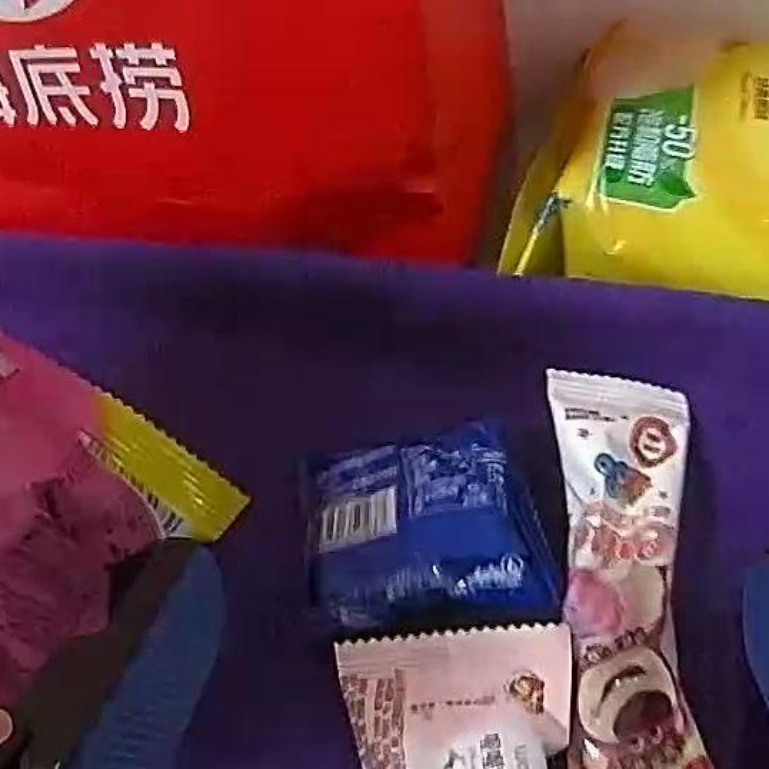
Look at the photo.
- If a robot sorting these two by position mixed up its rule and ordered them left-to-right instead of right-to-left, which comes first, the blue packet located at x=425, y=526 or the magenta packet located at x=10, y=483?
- The magenta packet.
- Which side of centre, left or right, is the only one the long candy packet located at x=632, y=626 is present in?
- Right.
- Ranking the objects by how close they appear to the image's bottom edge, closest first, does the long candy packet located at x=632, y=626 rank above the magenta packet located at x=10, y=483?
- Yes.
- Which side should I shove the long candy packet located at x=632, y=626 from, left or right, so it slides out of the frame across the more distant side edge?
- Right.
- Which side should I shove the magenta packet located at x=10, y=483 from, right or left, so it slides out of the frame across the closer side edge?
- Right.
